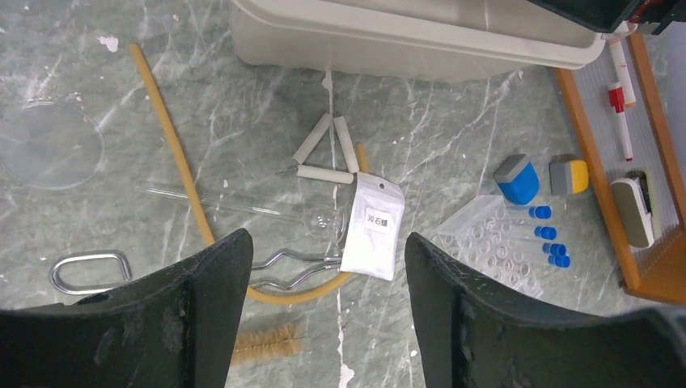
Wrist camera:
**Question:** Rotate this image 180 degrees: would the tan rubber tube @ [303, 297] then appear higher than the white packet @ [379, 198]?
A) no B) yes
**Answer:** B

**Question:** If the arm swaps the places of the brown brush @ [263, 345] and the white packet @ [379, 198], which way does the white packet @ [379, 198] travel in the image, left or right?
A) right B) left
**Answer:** B

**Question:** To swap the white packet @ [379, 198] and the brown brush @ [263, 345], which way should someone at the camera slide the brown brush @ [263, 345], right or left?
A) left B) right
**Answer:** B

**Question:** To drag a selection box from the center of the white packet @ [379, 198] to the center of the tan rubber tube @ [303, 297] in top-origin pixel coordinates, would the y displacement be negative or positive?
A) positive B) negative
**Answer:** A

